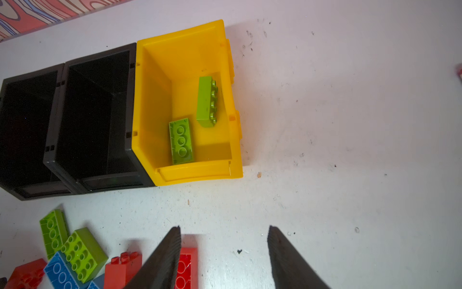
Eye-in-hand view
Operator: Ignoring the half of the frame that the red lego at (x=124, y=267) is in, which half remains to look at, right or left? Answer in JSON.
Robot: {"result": "right"}
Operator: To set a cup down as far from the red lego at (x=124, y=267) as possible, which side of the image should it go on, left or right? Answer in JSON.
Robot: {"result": "right"}
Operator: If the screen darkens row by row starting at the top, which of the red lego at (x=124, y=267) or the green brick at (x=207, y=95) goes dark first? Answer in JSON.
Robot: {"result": "the green brick"}
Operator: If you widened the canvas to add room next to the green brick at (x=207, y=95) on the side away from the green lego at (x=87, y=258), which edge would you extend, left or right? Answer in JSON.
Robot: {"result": "right"}
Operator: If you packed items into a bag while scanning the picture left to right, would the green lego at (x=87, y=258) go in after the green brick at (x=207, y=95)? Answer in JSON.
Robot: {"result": "no"}
